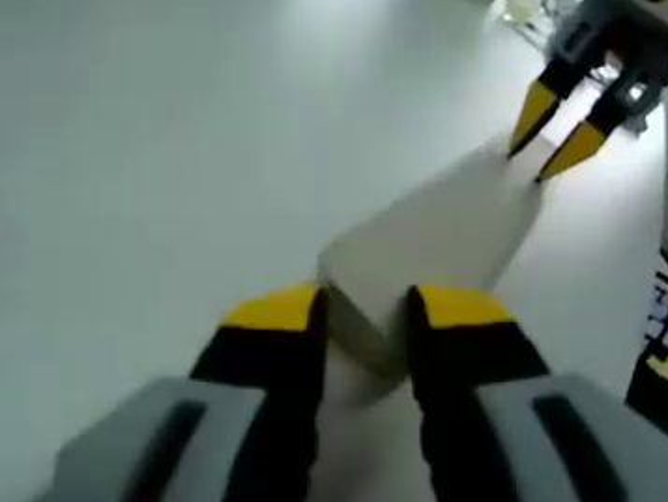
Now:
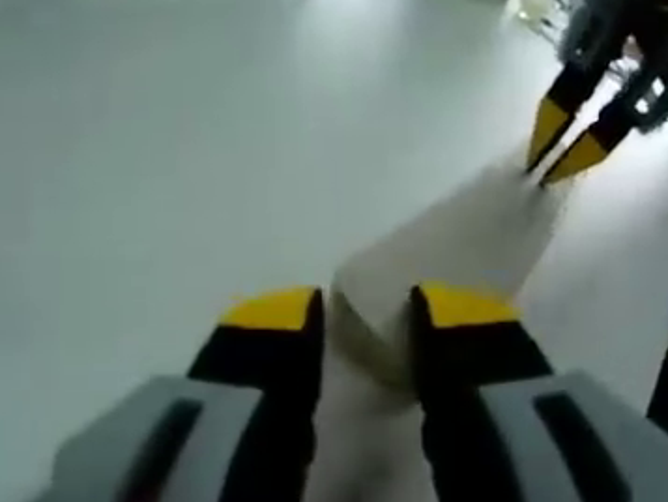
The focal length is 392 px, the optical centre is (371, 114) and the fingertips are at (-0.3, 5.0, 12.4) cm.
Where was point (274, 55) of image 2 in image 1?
[261, 36]
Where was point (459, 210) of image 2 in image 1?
[440, 198]
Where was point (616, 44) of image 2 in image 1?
[599, 49]
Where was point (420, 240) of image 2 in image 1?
[403, 226]
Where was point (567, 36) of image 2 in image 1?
[554, 38]
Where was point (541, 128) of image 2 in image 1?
[523, 121]
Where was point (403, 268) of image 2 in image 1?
[387, 250]
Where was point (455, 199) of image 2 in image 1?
[436, 187]
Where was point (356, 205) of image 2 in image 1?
[338, 188]
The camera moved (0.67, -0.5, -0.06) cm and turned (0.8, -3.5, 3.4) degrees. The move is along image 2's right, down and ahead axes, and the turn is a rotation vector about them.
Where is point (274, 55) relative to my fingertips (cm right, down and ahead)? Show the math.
Same point in image 1: (261, 36)
Lens distortion: too large to triangulate
Depth by eye ≈ 30.2 cm
Right of the camera ≈ -7.7 cm
Down from the camera ≈ -4.7 cm
From the fingertips = (right, down, depth) - fingertips = (-7.7, -4.7, 30.2) - (-0.3, 5.0, 12.4) = (-7.4, -9.7, 17.8) cm
Is that point where the fingertips would close? no
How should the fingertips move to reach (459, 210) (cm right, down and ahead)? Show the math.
Same point in image 1: (440, 198)
Lens distortion: too large to triangulate
Depth by eye ≈ 18.4 cm
Right of the camera ≈ 4.3 cm
Down from the camera ≈ 4.7 cm
From the fingertips = (right, down, depth) - fingertips = (4.3, 4.7, 18.4) - (-0.3, 5.0, 12.4) = (4.6, -0.3, 6.0) cm
Is that point where the fingertips would close? no
